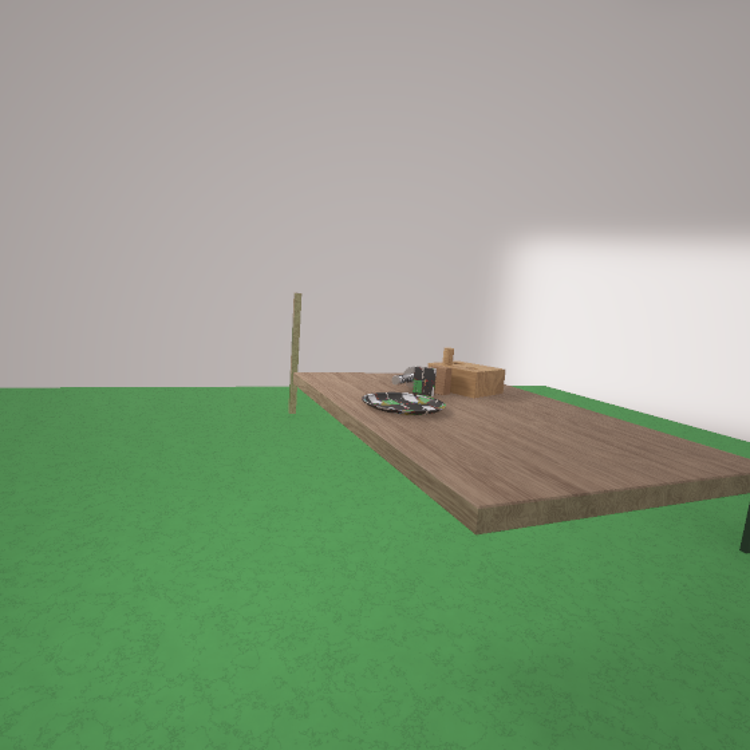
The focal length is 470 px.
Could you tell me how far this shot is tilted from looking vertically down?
81 degrees
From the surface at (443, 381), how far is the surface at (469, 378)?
5.4 cm
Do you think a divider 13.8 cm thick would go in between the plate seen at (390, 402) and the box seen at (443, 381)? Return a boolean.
false
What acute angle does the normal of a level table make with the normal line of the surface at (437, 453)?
0 degrees
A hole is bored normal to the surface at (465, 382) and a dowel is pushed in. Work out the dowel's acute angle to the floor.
0 degrees
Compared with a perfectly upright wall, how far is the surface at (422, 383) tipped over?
0 degrees
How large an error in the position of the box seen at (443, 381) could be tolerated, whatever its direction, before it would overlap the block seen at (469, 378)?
1.7 cm
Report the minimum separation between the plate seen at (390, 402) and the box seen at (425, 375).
5.9 cm
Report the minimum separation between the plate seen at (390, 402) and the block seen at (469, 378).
13.0 cm
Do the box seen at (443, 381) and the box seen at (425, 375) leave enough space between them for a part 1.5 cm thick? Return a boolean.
true
